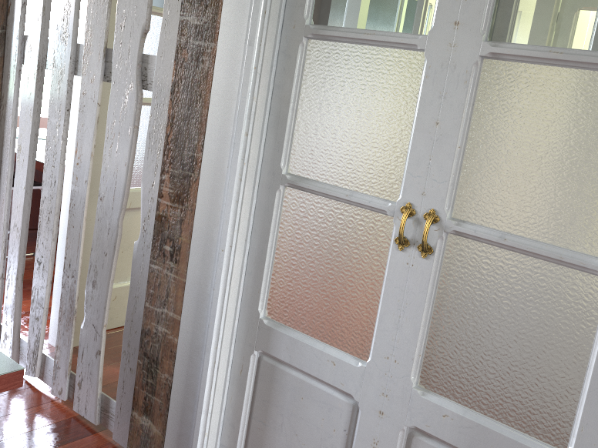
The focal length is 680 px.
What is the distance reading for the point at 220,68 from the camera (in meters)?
1.96

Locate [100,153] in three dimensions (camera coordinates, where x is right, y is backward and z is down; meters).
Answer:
(-0.89, -3.03, -0.32)

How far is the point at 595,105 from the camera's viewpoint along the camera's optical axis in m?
1.41

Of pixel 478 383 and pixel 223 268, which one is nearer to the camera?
pixel 478 383

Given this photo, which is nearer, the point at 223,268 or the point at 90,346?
the point at 223,268

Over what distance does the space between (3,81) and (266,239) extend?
60.7 inches

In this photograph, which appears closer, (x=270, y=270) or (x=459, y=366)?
(x=459, y=366)

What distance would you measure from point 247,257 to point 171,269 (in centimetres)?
29

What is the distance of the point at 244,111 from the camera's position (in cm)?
189

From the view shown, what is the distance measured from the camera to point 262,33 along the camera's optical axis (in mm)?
1843

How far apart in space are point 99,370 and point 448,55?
170cm

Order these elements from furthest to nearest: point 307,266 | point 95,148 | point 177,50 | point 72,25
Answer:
point 95,148, point 72,25, point 177,50, point 307,266

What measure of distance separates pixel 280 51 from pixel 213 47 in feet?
0.75

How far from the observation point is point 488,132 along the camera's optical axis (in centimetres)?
155

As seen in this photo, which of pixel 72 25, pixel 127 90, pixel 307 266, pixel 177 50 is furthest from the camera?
pixel 72 25

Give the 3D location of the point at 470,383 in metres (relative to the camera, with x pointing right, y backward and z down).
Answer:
(0.40, -1.63, 0.37)

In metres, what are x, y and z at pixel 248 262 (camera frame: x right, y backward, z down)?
(-0.15, -2.01, 0.11)

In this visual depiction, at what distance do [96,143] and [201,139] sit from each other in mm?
1142

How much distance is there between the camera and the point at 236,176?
6.33 feet

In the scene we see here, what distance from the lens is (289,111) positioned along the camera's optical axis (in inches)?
74.0

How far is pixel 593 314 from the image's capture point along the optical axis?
1.45 meters

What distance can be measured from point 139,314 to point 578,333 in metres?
1.44

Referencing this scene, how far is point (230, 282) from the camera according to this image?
6.57 ft
